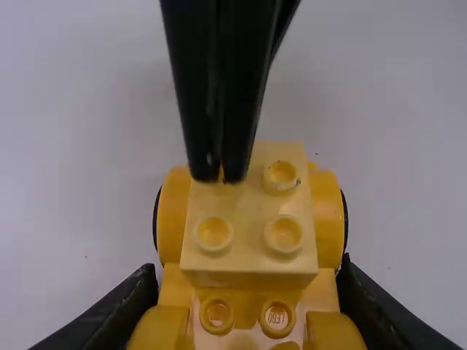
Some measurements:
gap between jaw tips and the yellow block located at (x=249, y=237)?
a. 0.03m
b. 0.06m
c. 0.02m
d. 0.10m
a
